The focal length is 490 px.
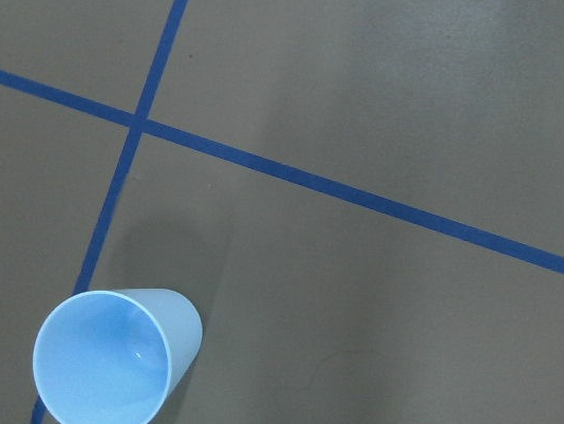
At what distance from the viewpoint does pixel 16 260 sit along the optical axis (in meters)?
0.359

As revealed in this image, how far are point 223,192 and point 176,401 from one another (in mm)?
146

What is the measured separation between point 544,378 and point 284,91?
0.816 feet

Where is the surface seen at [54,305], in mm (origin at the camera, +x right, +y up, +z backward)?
(-161, -66, -354)

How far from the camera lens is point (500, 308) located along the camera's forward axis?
0.307m

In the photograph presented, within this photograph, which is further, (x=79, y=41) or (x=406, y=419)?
(x=79, y=41)

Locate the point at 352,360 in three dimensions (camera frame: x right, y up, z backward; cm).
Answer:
(4.6, -9.7, -32.1)

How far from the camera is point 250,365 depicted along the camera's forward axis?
13.04 inches

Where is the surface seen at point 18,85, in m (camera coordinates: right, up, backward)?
(-0.193, 0.093, -0.361)

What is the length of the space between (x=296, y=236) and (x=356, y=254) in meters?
0.042

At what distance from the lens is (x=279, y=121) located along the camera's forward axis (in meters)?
0.330

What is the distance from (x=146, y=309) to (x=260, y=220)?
0.341ft

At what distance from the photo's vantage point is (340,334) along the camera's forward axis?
0.322 metres

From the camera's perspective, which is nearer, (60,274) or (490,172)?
(490,172)

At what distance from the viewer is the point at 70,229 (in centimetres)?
35.3

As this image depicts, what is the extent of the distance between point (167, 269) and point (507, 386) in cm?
23.5

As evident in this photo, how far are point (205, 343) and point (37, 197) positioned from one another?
161mm

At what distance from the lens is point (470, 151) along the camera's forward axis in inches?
12.22

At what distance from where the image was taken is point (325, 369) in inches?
12.73

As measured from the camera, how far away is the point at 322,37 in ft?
1.071

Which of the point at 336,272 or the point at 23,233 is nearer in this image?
the point at 336,272
